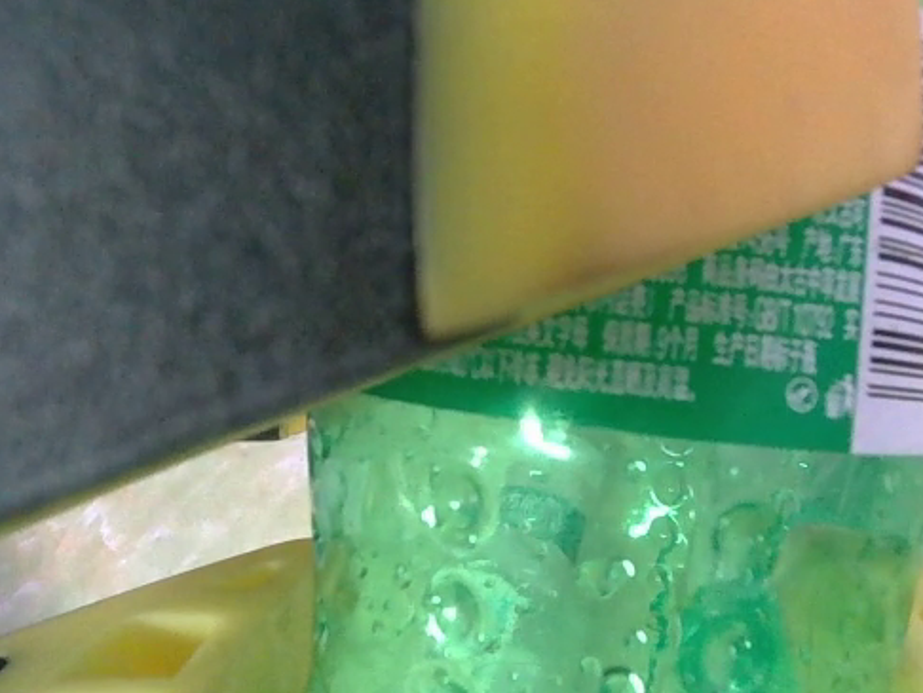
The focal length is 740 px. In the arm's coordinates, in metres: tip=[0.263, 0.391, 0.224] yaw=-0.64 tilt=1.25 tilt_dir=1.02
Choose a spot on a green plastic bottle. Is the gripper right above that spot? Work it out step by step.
Green plastic bottle: pixel (642, 515)
Where the gripper would land: (562, 570)
Error right in the image ≈ 0.015 m
Error up in the image ≈ -0.014 m (as if seen from straight overhead; perspective puts the point's pixel above the landing spot)
Image right, in the arm's axes = (cos(yaw), sin(yaw)) = (cos(-0.64), sin(-0.64)) = (0.802, -0.597)
Image up, in the arm's axes = (-sin(yaw), cos(yaw)) = (0.597, 0.802)
Move = error right × image right + error up × image up = 0.015 × (0.802, -0.597) + (-0.014) × (0.597, 0.802) = (0.004, -0.020) m
Target = tip + move = (0.263, 0.391) + (0.004, -0.020) = (0.267, 0.371) m
Distance to move = √(0.004² + (-0.020)²) = 0.02040 m
Lined up (within 0.02 m)? 0.02040 ≥ 0.02, so no
